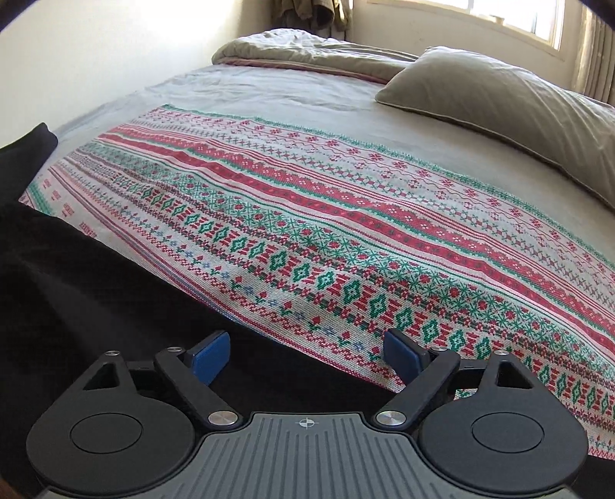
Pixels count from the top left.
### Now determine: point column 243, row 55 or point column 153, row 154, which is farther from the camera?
point column 243, row 55

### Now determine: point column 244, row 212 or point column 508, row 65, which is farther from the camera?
point column 508, row 65

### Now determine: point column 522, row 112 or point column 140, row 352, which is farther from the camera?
point column 522, row 112

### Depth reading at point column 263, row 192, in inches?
9.4 inches

